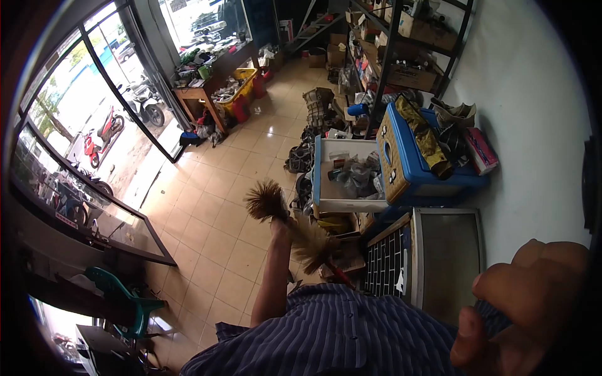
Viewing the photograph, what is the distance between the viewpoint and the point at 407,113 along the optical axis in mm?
663

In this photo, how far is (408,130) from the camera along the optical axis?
26.27 inches

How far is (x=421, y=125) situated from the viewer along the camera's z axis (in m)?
0.617

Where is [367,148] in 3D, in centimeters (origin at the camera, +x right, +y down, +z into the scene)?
(36.0, -21.1, 106.6)

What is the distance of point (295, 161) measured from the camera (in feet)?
6.281

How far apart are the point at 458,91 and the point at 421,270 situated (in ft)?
3.206

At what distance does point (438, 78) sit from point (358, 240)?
125.3cm

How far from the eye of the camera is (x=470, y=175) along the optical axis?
0.572m

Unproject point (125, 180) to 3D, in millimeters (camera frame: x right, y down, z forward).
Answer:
(-3772, -93, 2724)

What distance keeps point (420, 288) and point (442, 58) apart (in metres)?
1.383

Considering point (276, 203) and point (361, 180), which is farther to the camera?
point (361, 180)

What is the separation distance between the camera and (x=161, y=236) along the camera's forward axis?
1.741 meters

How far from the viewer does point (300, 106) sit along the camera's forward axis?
95.65 inches

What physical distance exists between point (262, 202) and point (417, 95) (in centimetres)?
138.1

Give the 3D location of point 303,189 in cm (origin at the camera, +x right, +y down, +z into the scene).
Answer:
(-1.1, 3.8, 164.8)

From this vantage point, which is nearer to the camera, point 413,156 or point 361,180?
point 413,156

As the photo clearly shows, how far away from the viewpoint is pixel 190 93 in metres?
1.666

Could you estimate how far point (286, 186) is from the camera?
6.247 ft

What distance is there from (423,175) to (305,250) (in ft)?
1.562

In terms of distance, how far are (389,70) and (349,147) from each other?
0.518 meters
